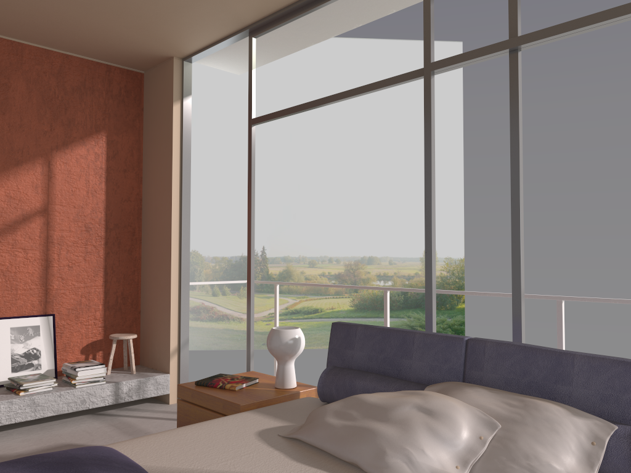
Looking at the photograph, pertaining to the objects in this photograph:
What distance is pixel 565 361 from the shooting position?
2114mm

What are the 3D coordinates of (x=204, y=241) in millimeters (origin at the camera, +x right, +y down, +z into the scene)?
(-4416, 183, 21695)

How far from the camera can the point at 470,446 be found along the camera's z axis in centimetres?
187

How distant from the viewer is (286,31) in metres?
4.46

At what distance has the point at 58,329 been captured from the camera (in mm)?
4801

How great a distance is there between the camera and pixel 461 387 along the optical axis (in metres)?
2.22

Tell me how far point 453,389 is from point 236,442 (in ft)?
2.96

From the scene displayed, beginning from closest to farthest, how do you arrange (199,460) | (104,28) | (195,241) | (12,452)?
(199,460) < (12,452) < (104,28) < (195,241)

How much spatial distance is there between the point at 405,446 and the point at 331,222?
2031cm

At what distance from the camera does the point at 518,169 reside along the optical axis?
9.02 feet

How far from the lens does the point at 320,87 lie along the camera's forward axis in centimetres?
2231

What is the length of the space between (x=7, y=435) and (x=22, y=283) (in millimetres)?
1235

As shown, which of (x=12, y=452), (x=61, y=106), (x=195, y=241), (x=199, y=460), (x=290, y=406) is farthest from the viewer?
(x=195, y=241)

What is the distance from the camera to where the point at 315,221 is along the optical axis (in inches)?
869

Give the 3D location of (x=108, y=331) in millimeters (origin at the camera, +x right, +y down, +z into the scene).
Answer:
(-1933, 890, 5110)

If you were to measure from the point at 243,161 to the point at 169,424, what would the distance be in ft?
60.0

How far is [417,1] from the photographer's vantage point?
394 cm

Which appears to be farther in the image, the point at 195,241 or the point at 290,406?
the point at 195,241

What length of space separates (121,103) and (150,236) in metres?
1.31

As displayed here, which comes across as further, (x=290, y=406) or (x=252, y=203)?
(x=252, y=203)

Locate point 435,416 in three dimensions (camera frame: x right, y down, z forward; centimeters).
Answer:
(43, 64, 196)

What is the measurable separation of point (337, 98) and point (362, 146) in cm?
1894

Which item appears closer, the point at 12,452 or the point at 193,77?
the point at 12,452
